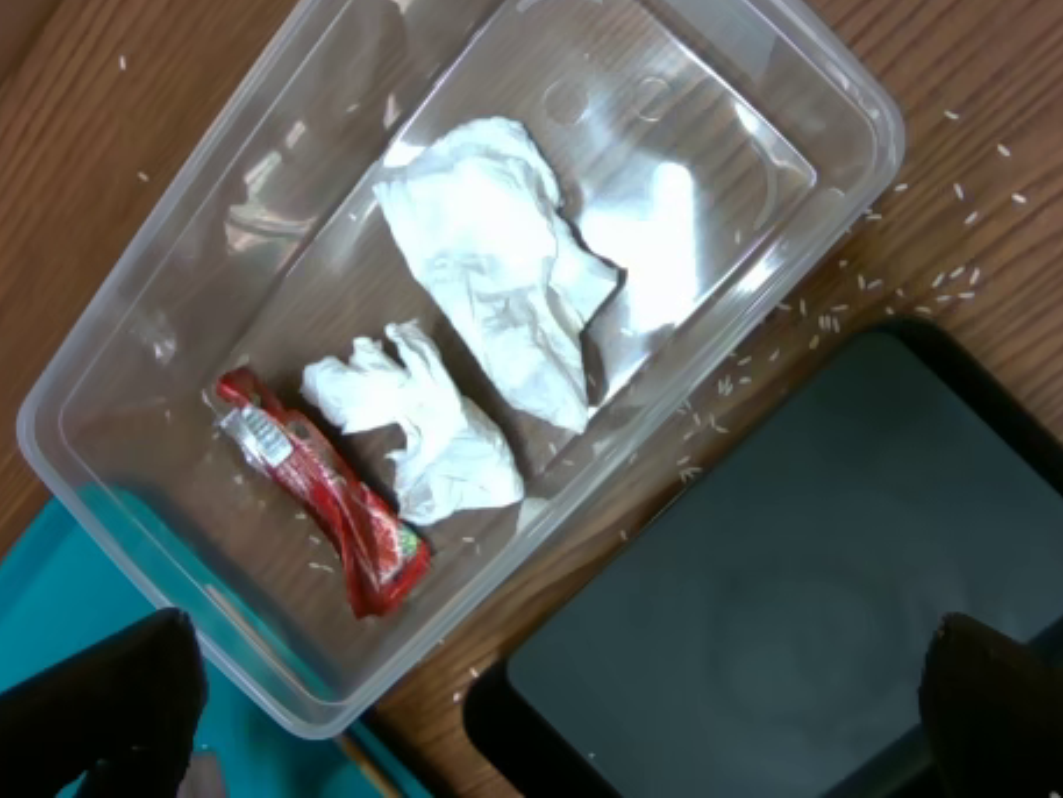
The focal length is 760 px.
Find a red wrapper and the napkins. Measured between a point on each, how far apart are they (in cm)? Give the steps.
Red wrapper: at (324, 485), depth ≈ 36.6 cm
Napkins: at (496, 264), depth ≈ 32.8 cm
Offset across the image ≈ 13.3 cm
Depth offset = 36.6 − 32.8 = 3.8 cm
Total distance = √(offset across the image² + depth offset²) = √(13.3² + 3.8²) = 13.8 cm
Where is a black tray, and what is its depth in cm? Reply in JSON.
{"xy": [843, 589], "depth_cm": 33.7}
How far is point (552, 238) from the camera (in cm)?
32.7
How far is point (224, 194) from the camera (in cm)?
29.1
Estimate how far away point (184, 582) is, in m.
0.32
